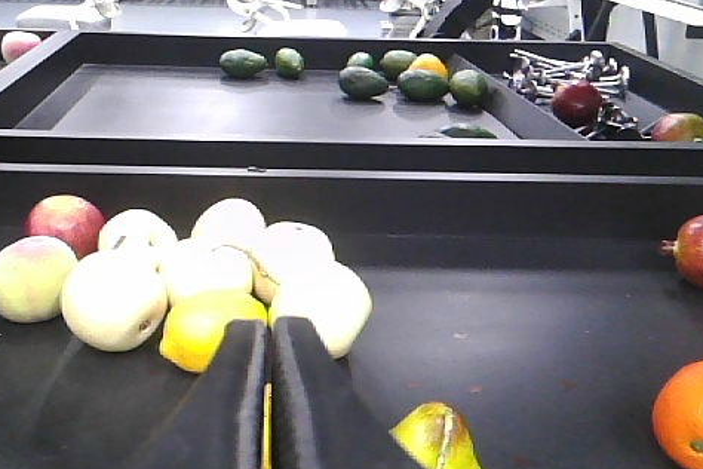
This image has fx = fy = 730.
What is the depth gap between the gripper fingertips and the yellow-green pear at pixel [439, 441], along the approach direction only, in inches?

8.9 in

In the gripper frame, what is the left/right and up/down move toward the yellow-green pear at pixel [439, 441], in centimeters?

right: 9.8 cm, down: 20.4 cm

